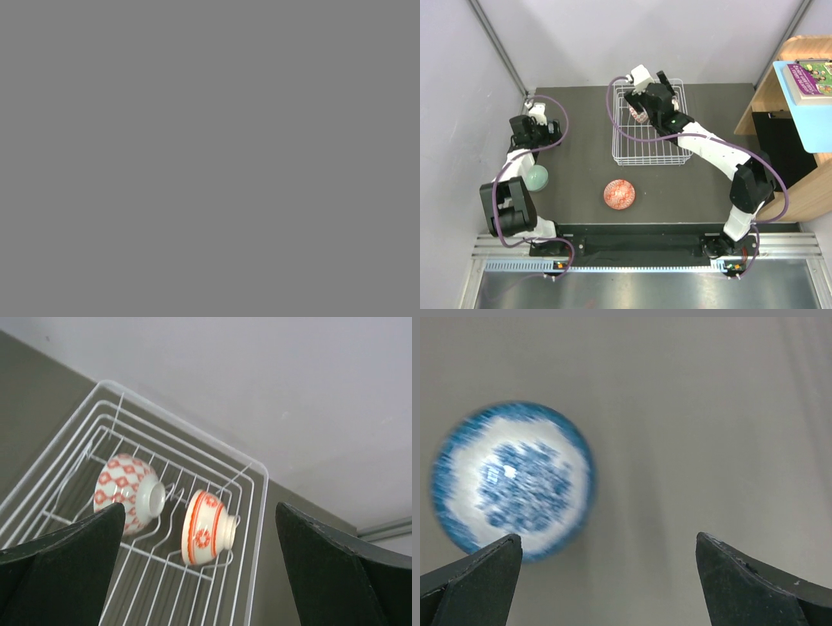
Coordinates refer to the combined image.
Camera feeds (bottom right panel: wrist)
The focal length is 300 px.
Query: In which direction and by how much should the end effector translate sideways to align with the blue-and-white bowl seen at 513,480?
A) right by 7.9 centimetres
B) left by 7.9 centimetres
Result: B
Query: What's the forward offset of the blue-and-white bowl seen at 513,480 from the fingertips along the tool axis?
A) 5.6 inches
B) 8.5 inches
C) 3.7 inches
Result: C
